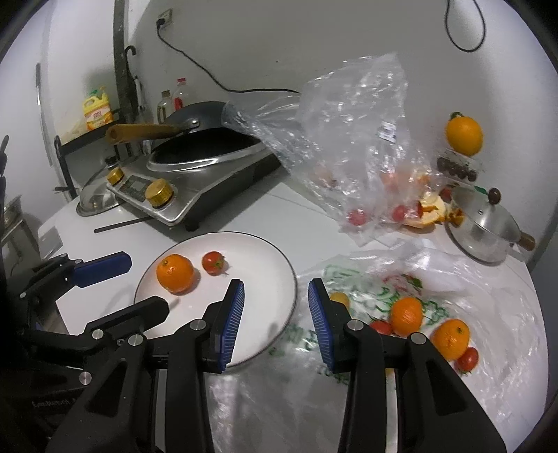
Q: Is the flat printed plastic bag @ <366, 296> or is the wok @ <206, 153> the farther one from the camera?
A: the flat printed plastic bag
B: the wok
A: B
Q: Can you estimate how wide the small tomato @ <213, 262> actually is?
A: 28 mm.
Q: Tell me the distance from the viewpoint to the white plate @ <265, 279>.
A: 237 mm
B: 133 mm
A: A
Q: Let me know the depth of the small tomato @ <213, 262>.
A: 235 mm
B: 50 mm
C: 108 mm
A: A
